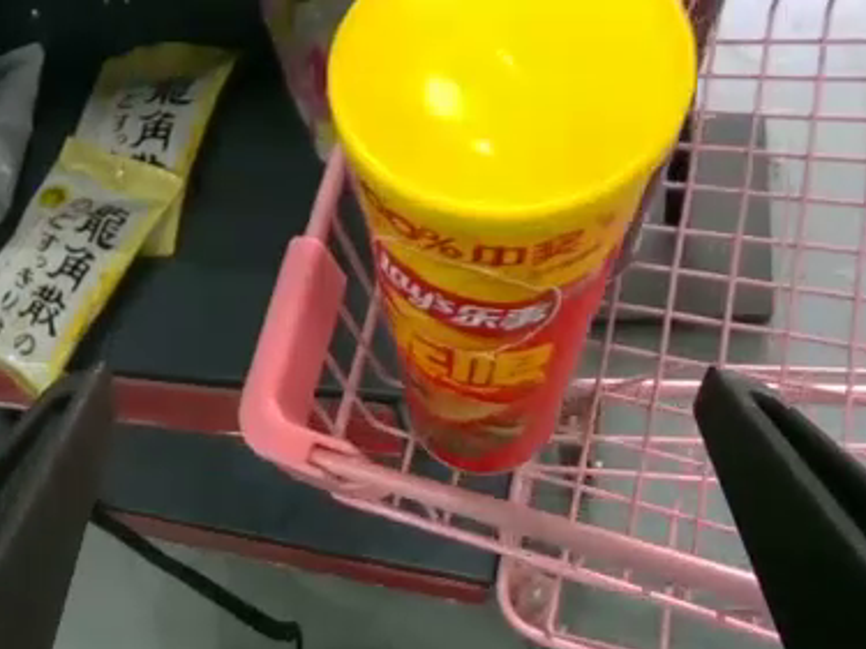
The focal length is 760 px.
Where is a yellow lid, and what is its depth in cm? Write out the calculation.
Pixel: (509, 100)
Edge pixels: (333, 109), (687, 109)
Size in the image = 687 - 333 = 354 px
Real size ≈ 6.3 cm
Distance = focal length · real size / size in the image = 760 · 6.3 / 354 = 13.5 cm
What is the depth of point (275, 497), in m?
0.884
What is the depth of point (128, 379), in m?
0.533
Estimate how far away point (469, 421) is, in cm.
25.6
